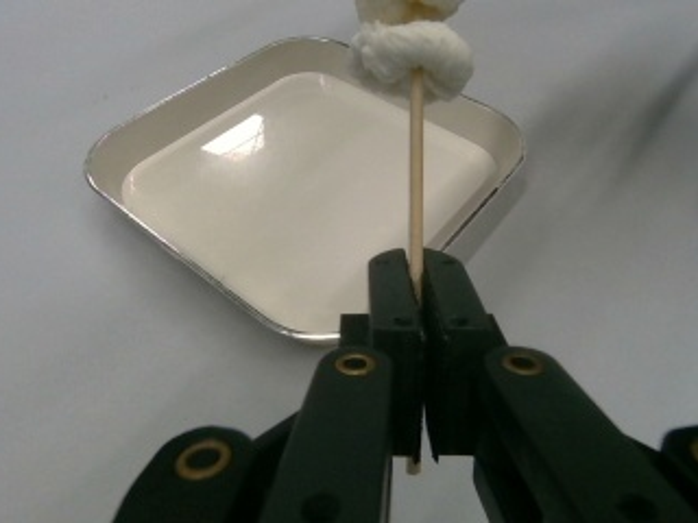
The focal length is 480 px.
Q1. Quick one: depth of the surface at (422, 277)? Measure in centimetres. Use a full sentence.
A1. The surface at (422, 277) has a depth from the camera of 9.5 cm.

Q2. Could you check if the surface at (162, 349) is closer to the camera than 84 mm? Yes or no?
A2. No

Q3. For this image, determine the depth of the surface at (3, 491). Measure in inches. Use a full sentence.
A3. Relative to the camera, the surface at (3, 491) sits at a depth of 5.5 in.

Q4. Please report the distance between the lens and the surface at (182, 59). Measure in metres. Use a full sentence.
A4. From the viewpoint of this photo, the surface at (182, 59) is 0.281 m away.

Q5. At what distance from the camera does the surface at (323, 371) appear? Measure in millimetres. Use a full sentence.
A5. The distance from the camera to the surface at (323, 371) is 68 mm.

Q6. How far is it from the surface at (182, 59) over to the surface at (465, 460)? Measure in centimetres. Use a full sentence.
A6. The distance from the surface at (182, 59) to the surface at (465, 460) is 26.4 cm.

